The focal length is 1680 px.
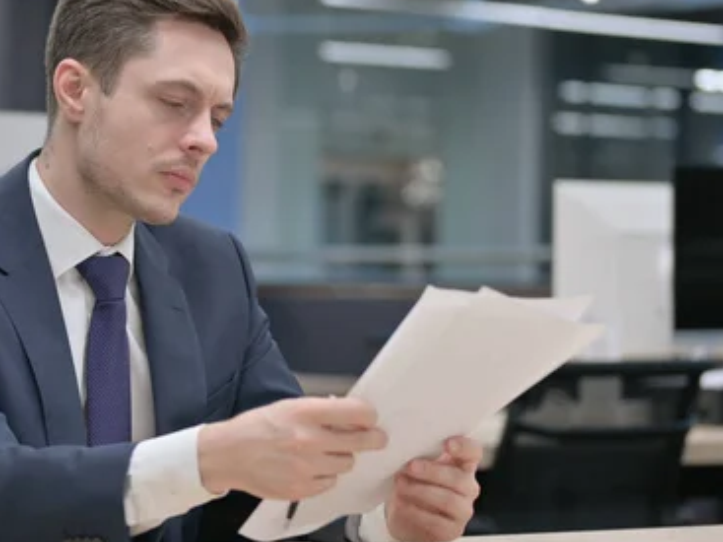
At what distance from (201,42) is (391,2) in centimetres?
736

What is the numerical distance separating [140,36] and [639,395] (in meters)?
1.88

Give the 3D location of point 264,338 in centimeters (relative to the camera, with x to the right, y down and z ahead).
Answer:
(-12, 8, 204)

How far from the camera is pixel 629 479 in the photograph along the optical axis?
3.46 metres

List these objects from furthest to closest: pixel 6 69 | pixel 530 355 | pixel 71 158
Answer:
pixel 6 69 > pixel 71 158 > pixel 530 355

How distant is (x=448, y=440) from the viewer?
63.7 inches

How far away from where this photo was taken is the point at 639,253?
4304 mm

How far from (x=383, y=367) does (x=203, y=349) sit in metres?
0.54

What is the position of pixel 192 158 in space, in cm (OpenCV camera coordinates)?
(-18, -12, 180)

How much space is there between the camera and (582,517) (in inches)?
134

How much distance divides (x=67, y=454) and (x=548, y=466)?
1.94 metres

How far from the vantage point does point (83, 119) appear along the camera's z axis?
1865 mm

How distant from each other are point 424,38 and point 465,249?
1181 millimetres

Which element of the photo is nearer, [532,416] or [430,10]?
[532,416]

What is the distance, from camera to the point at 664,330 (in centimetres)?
437

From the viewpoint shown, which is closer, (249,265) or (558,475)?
(249,265)

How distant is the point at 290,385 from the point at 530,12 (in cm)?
761

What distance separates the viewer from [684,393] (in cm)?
344

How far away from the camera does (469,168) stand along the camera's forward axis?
30.9ft

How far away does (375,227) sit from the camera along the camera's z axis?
9179 mm

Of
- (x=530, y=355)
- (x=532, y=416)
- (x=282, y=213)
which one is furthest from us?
(x=282, y=213)

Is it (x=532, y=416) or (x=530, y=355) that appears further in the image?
(x=532, y=416)

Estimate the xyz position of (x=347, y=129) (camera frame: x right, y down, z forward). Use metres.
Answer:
(-0.08, -0.77, 9.16)
